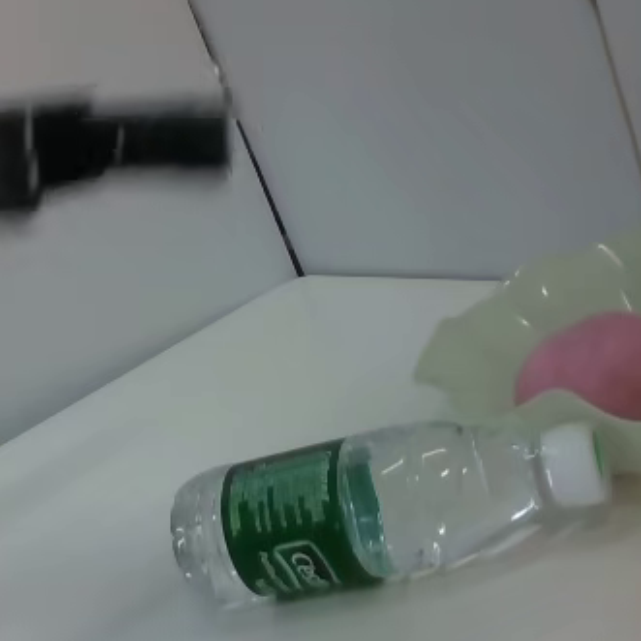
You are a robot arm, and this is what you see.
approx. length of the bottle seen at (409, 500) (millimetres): 175
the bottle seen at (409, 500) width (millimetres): 60
